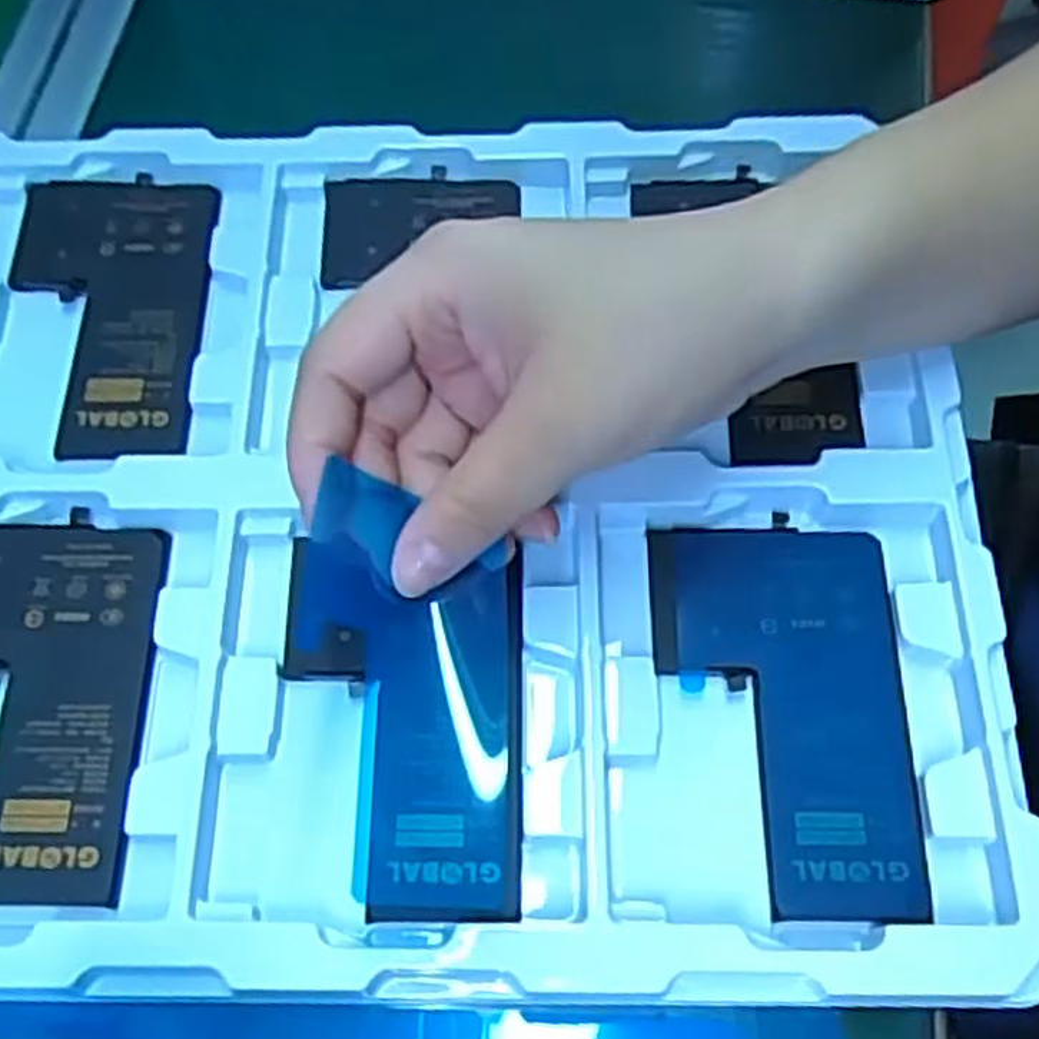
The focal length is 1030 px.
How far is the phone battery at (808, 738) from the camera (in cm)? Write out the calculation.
Endpoints: (758, 531), (813, 922)
Physical size ≈ 10.5 cm
Size in pixels = √((813 - 758)² + (922 - 531)²) = 395 px
Distance from the camera = focal length × physical size / size in pixels = 1030 × 10.5 / 395 = 27.4 cm
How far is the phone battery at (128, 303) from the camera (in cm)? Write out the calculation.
Endpoints: (103, 181), (103, 461)
Physical size ≈ 9.0 cm
Size in pixels = 461 - 181 = 280 px
Distance from the camera = focal length × physical size / size in pixels = 1030 × 9.0 / 280 = 33.1 cm
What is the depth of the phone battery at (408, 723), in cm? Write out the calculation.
Endpoints: (369, 576), (369, 924)
Physical size ≈ 9.0 cm
Size in pixels = 924 - 576 = 348 px
Distance from the camera = focal length × physical size / size in pixels = 1030 × 9.0 / 348 = 26.6 cm
